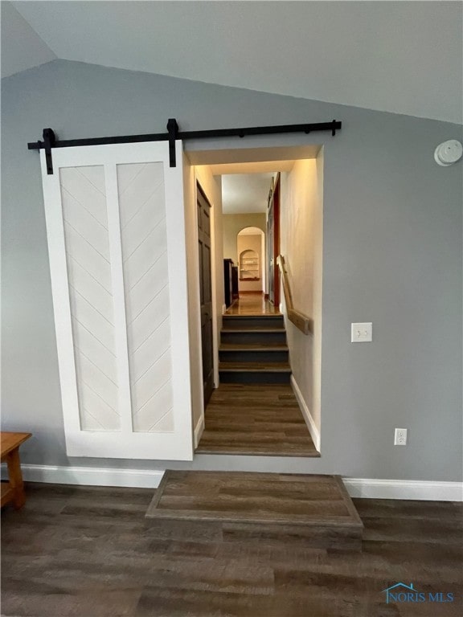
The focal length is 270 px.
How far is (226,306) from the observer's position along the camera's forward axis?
4883 mm

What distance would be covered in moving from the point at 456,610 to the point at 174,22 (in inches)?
124

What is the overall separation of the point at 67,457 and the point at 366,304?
7.98 ft

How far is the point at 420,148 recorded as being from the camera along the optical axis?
65.3 inches

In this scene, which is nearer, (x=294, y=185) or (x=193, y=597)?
(x=193, y=597)

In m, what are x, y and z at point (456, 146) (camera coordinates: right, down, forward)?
(1.33, -0.96, 1.59)

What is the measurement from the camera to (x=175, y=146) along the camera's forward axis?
1720mm

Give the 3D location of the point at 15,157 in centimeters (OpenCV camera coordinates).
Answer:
(-148, -104, 184)

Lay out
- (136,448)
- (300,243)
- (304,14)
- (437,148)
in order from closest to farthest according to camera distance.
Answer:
(304,14), (437,148), (136,448), (300,243)

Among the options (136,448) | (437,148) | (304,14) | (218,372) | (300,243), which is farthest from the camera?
(218,372)

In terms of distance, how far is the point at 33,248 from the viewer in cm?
189

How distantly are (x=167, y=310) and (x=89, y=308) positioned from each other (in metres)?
0.56

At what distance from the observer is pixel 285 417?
2.38 meters

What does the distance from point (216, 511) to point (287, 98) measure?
258 cm

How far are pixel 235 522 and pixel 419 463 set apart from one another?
1.30 m

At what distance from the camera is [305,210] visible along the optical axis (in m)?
2.37

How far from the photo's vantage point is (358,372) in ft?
5.90

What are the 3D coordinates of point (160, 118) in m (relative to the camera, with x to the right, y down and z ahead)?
(-0.46, -1.24, 1.75)

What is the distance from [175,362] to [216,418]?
0.85m

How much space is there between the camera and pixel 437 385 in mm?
1773

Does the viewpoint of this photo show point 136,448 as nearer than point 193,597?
No

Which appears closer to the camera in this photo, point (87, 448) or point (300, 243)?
point (87, 448)

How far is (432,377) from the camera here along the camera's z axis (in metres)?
1.77
